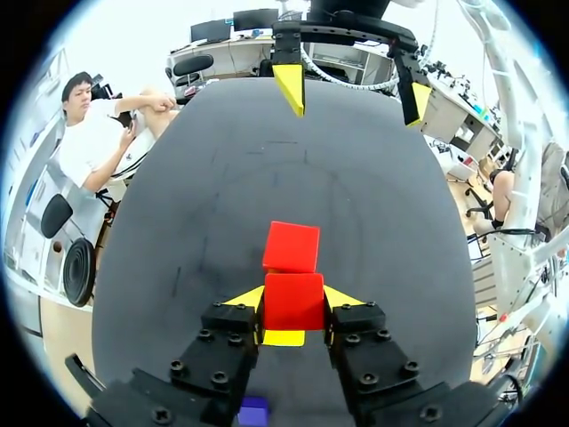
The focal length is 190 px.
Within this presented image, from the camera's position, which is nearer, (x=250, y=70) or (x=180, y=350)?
(x=180, y=350)

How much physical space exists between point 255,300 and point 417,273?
0.806 ft

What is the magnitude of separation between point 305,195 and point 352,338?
227mm

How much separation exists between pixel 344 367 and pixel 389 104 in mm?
668

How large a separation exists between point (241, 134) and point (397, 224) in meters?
0.327

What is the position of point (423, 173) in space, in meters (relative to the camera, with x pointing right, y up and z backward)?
(0.282, 0.094, -0.326)

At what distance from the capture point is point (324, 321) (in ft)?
0.295

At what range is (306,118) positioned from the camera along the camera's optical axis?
0.373 meters

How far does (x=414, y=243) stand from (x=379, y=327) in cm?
23.5

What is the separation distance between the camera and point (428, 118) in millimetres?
1294

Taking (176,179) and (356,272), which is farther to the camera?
(176,179)

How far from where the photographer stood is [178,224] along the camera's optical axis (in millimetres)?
237

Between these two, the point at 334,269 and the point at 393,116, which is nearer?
the point at 334,269

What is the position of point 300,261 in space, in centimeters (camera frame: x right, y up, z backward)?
(0.4, -2.5, -10.3)

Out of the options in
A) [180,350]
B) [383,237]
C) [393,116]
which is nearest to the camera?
[180,350]

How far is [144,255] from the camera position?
0.208 metres

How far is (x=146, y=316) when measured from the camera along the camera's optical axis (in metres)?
0.168

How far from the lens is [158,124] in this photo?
670mm

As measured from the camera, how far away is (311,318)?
0.090 m

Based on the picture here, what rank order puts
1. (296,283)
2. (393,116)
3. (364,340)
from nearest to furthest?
1. (364,340)
2. (296,283)
3. (393,116)

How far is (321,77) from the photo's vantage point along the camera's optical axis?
183.8 cm

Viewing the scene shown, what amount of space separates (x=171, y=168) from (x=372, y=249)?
36.5cm

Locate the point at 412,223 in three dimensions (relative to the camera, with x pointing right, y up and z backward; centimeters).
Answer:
(19.8, -1.0, -26.4)
